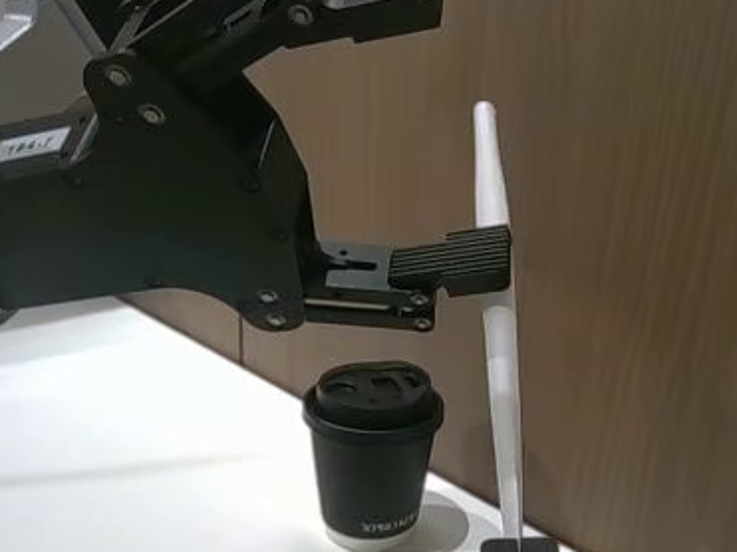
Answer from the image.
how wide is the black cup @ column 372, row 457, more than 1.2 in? yes
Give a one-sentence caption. A robot gripper reaches toward a slim white upright object beside a takeaway cup.
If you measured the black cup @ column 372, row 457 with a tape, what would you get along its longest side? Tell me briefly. It's about 4.5 in long.
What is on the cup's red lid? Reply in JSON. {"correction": "The cup's lid is black, not red.", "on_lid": "molded raised and recessed shapes"}
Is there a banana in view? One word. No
